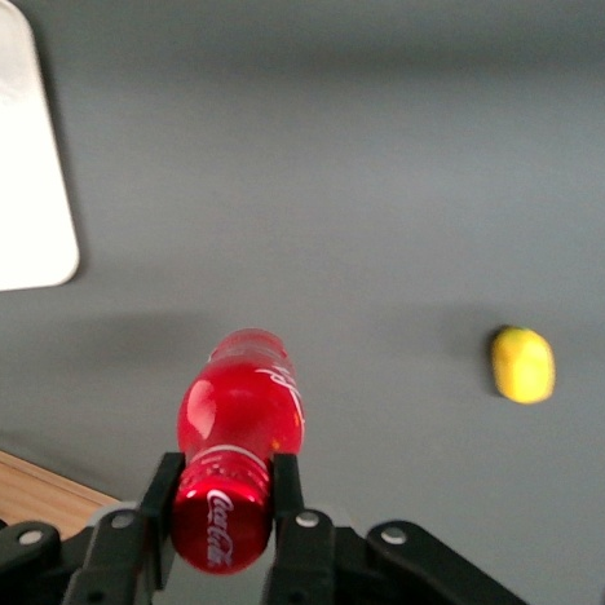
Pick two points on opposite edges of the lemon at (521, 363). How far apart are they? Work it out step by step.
Physical span: about 8.2 cm
Edge pixels: (515, 326), (528, 404)
Span in pixels = sqrt((528 - 515)^2 + (404 - 326)^2) = 79 px
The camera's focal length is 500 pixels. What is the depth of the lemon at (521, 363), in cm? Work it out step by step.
Distance from the camera = focal length * physical span / span in pixels = 500 * 8.2 / 79 = 51.9 cm
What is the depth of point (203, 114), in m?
0.469
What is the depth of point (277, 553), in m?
0.096
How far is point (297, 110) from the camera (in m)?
0.465
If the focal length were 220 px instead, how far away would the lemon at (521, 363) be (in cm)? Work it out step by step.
Distance from the camera = focal length * physical span / span in pixels = 220 * 8.2 / 79 = 22.8 cm
